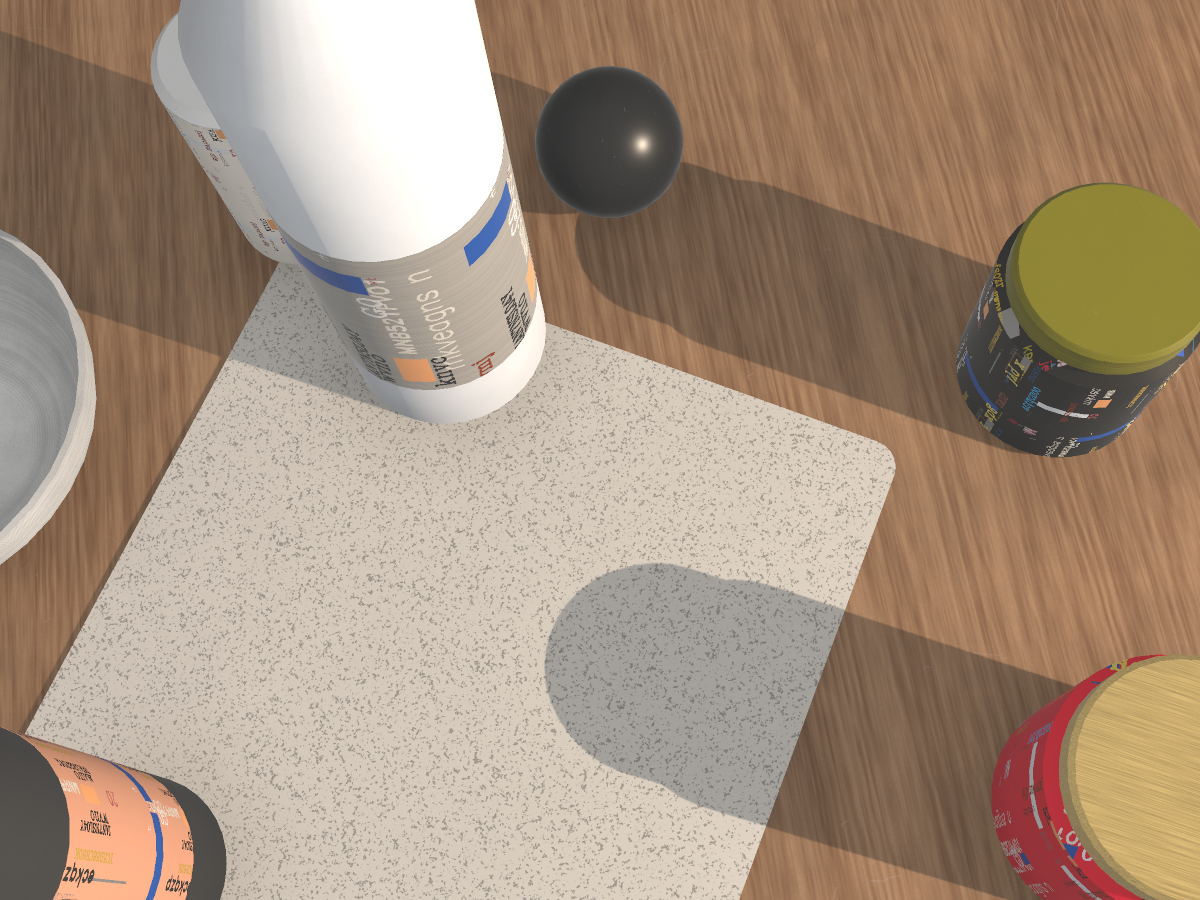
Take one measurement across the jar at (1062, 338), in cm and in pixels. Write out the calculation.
True size ~ 11.9 cm
Edge pixels: (986, 427), (1177, 206)
Size in pixels = sqrt((1177 - 986)**2 + (427 - 206)**2) = 292 px
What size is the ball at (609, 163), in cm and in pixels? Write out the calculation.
True size ~ 6.5 cm
Edge pixels: (609, 66), (609, 217)
Size in pixels = 217 - 66 = 151 px
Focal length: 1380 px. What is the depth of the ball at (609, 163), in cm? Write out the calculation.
Distance = focal length * true size / size in pixels = 1380 * 6.5 / 151 = 59.4 cm
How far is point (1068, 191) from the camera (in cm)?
52.1
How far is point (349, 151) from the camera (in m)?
0.402
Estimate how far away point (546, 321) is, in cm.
62.8
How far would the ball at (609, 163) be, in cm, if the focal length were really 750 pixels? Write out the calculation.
Distance = focal length * true size / size in pixels = 750 * 6.5 / 151 = 32.3 cm
